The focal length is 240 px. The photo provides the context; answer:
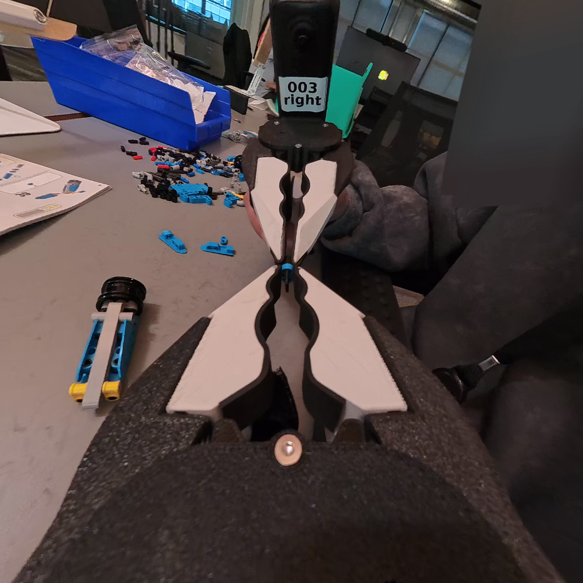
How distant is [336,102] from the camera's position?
47.10 inches

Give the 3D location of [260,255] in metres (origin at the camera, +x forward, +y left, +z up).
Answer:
(0.323, 0.041, 0.047)

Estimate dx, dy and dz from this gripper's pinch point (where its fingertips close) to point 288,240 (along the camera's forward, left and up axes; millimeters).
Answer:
(93, 3, 36)

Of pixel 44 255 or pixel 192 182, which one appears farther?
pixel 192 182

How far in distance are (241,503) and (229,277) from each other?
0.243 m

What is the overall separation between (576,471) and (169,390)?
9.12 inches

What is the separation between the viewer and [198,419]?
0.061 metres

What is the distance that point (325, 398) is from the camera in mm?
70

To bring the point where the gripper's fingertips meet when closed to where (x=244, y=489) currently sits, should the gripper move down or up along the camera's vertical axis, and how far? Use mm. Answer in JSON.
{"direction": "down", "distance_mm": 51}

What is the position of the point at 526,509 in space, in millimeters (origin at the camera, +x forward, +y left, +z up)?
(158, -152, -141)

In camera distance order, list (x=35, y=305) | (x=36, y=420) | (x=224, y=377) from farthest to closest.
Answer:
(x=35, y=305) > (x=36, y=420) > (x=224, y=377)

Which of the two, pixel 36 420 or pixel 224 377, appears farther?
pixel 36 420

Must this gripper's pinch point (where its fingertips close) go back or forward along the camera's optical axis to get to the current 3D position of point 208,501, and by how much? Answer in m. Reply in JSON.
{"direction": "back", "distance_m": 0.108}

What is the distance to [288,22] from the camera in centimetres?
15.9

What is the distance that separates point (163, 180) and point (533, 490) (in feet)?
1.679

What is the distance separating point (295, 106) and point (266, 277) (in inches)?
7.25

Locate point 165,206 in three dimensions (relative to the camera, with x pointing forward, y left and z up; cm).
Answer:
(33.7, 17.4, 11.7)

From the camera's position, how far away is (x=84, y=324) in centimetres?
18.8

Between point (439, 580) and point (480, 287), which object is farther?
point (480, 287)

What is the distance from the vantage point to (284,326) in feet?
0.811

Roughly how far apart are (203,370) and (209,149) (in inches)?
24.15

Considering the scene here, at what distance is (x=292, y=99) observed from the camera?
0.209m

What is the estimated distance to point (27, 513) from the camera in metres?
0.116

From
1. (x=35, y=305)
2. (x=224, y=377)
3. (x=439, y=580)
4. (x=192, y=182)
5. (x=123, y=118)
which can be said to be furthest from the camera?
(x=123, y=118)

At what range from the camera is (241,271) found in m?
0.289

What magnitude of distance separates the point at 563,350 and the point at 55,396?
0.346 m

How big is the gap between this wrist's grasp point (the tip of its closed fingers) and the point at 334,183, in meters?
0.078
